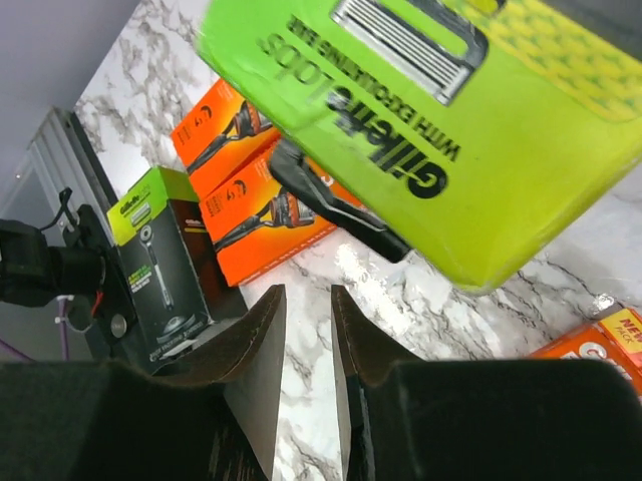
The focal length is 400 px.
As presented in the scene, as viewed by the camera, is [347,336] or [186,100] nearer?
[347,336]

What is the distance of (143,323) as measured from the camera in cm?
41.0

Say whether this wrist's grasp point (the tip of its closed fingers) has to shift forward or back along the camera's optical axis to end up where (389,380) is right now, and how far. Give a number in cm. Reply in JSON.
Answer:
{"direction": "back", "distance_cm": 10.8}

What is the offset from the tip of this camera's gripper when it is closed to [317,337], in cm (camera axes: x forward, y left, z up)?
(22.2, 0.0, -6.9)

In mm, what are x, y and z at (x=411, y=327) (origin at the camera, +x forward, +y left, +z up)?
(329, -74, -71)

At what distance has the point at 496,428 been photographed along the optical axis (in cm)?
3.1

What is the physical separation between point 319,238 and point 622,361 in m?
0.241

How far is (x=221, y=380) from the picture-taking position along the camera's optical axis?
64 millimetres

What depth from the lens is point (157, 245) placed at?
0.407 m

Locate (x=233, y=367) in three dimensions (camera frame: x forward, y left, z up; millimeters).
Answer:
(76, 18, -24)

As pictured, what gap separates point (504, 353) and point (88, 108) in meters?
0.629

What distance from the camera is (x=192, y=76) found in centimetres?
47.6

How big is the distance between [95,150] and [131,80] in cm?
11.5

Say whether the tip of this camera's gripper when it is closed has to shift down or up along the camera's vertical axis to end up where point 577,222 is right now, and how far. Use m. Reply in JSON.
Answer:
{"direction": "up", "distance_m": 0.034}

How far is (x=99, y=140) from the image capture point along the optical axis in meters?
0.560

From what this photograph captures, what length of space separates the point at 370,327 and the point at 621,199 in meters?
0.258

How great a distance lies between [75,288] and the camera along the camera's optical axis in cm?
49.2

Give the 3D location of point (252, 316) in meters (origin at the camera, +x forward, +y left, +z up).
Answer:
(0.112, 0.020, -0.021)

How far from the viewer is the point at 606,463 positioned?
0.029m

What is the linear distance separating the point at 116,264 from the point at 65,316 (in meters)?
0.137

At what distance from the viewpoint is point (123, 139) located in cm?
53.3

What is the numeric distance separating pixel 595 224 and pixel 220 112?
0.356m

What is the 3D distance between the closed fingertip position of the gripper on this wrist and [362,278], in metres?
0.208

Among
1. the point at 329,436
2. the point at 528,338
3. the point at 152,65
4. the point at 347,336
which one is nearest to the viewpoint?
the point at 347,336

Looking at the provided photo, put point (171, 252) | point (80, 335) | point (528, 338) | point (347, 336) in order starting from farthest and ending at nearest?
point (80, 335)
point (171, 252)
point (528, 338)
point (347, 336)

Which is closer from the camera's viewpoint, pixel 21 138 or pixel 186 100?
pixel 186 100
